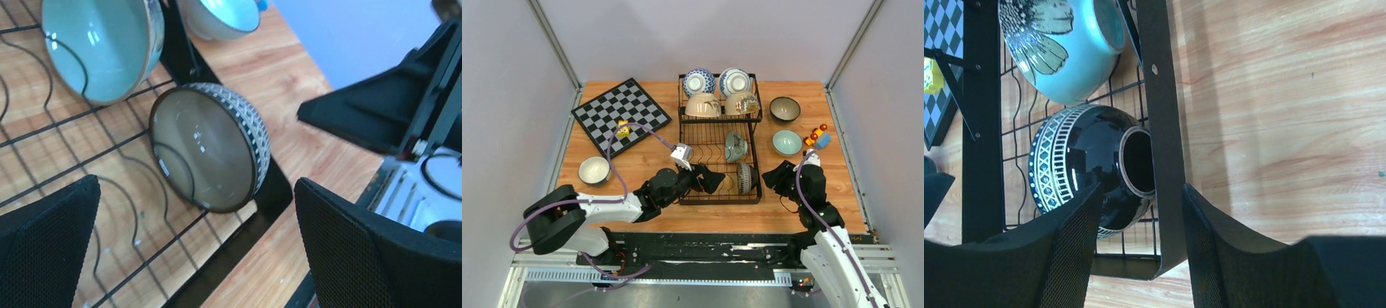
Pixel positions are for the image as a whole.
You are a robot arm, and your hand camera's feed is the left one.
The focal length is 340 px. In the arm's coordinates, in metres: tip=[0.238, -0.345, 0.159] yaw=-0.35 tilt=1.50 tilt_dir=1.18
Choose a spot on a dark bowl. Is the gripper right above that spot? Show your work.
Dark bowl: pixel (204, 147)
Spot straight below the gripper: (88, 261)
Gap right in the picture ≈ 0.070 m
Gap up in the picture ≈ 0.103 m
Picture right, in the arm's axes = (cos(yaw), sin(yaw)) = (cos(-0.35), sin(-0.35)) = (0.939, -0.343)
Picture up, in the arm's axes = (-sin(yaw), cos(yaw)) = (0.343, 0.939)
Move = gap right · picture right + gap up · picture up = 0.070 · (0.939, -0.343) + 0.103 · (0.343, 0.939) = (0.101, 0.073) m
New position = tip + move = (0.238, -0.345) + (0.101, 0.073) = (0.339, -0.272) m
Distance to move = √(0.101² + 0.073²) = 0.125 m
Lined up (within 0.02 m)? 0.125 ≥ 0.02, so no
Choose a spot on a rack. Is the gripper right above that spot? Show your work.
Rack: pixel (176, 38)
Spot straight below the gripper: (88, 261)
Gap right in the picture ≈ 0.022 m
Gap up in the picture ≈ 0.201 m
Picture right, in the arm's axes = (cos(yaw), sin(yaw)) = (cos(-0.35), sin(-0.35)) = (0.939, -0.343)
Picture up, in the arm's axes = (-sin(yaw), cos(yaw)) = (0.343, 0.939)
Move = gap right · picture right + gap up · picture up = 0.022 · (0.939, -0.343) + 0.201 · (0.343, 0.939) = (0.090, 0.181) m
New position = tip + move = (0.238, -0.345) + (0.090, 0.181) = (0.328, -0.164) m
Distance to move = √(0.090² + 0.181²) = 0.202 m
Lined up (within 0.02 m)? 0.202 ≥ 0.02, so no
